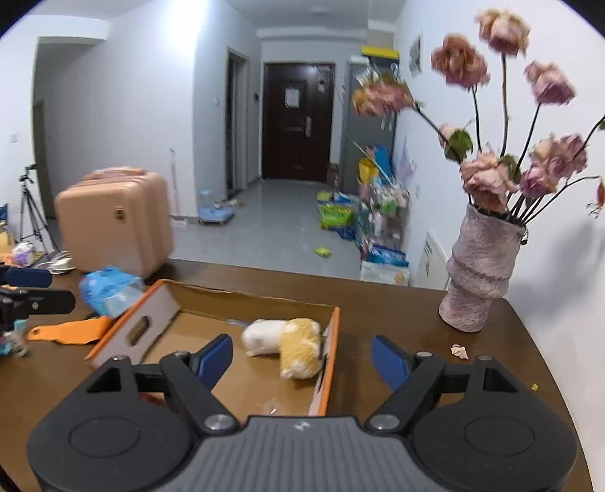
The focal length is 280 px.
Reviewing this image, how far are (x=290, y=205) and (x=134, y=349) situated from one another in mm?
3314

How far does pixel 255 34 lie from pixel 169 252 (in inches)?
175.66

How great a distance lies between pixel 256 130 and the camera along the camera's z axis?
4.236 metres

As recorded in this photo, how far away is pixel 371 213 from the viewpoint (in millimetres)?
2155

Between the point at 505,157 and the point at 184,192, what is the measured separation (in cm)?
295.9

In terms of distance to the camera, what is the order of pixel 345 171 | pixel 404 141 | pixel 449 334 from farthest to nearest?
pixel 345 171 → pixel 404 141 → pixel 449 334

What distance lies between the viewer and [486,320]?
21.01 inches

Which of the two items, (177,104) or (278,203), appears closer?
(177,104)

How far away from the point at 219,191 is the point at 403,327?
3290mm

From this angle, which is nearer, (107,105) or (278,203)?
(107,105)

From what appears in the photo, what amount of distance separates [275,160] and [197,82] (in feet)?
7.949

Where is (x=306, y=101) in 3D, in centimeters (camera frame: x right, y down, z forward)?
(3.5, -280.7, 401.0)

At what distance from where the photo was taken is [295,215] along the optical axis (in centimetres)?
322.5

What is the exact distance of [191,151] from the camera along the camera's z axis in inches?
97.78

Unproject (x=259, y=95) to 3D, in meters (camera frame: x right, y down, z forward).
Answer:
(-0.740, -2.944, 3.946)

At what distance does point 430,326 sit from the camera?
51.9 cm

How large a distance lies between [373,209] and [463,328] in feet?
5.785

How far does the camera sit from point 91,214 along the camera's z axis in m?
0.498

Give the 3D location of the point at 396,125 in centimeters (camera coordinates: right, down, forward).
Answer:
(94.7, -150.8, 248.9)

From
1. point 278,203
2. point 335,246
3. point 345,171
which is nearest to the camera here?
point 335,246

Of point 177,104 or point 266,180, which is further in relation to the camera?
point 266,180

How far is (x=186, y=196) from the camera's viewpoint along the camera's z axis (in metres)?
2.756

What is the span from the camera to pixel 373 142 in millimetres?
2650
